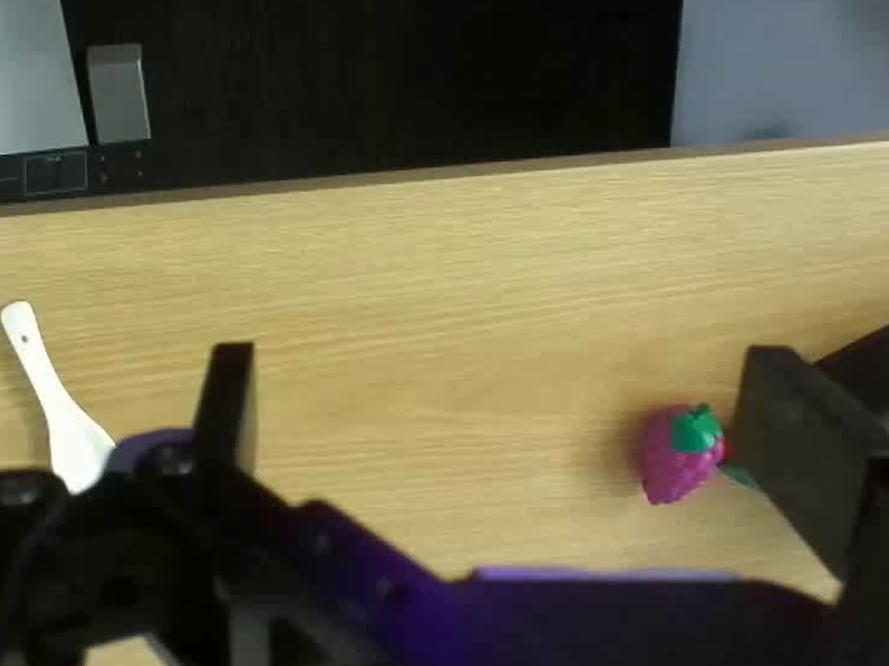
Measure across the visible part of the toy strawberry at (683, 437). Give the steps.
Real span ≈ 6.0 cm
Opposite edges: (683, 405), (683, 496)
Apparent span = 496 - 405 = 91 px
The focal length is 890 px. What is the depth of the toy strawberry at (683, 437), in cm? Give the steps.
Distance from the camera = focal length * real span / apparent span = 890 * 6.0 / 91 = 58.7 cm
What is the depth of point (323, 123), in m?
1.336
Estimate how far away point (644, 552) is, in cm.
63.6
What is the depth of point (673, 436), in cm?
55.9
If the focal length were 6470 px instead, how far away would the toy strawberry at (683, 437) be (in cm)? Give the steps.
Distance from the camera = focal length * real span / apparent span = 6470 * 6.0 / 91 = 426.6 cm
